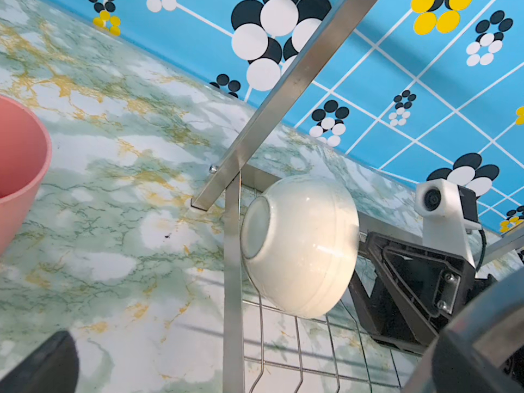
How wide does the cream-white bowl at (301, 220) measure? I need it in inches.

3.9 in.

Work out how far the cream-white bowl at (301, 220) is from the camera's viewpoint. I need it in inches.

12.0 in.

